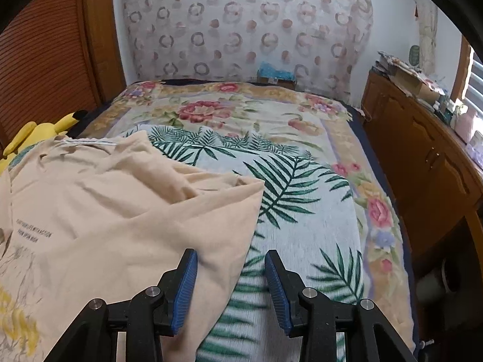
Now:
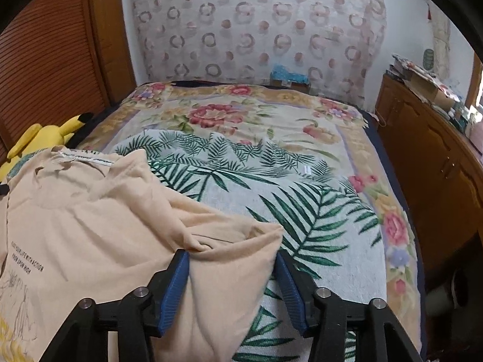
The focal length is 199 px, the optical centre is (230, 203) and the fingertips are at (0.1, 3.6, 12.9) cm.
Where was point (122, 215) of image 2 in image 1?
[127, 181]
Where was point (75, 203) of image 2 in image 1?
[84, 177]
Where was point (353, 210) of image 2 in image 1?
[324, 173]
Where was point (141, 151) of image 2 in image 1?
[144, 132]
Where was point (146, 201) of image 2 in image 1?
[151, 165]
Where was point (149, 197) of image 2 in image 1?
[154, 161]
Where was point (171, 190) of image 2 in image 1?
[170, 159]
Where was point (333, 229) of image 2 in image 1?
[306, 186]
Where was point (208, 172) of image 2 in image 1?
[200, 147]
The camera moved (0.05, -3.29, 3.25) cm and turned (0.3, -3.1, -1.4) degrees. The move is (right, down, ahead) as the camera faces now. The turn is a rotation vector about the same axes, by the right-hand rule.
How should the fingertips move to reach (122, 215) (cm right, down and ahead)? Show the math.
In image 1: (127, 181)
Lens distortion: too large to triangulate
Depth ≈ 15.0 cm
Right of the camera ≈ -9.1 cm
Down from the camera ≈ 1.0 cm
From the fingertips = (right, down, depth) − fingertips = (-9.1, 1.0, 15.0) − (0.1, 3.6, 12.9) = (-9.2, -2.6, 2.1) cm
Between the fingers? no
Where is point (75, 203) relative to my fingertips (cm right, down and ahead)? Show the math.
In image 1: (84, 177)
Lens distortion: too large to triangulate
Depth ≈ 15.9 cm
Right of the camera ≈ -15.9 cm
Down from the camera ≈ 0.0 cm
From the fingertips = (right, down, depth) − fingertips = (-15.9, 0.0, 15.9) − (0.1, 3.6, 12.9) = (-16.0, -3.6, 3.0) cm
Between the fingers? no
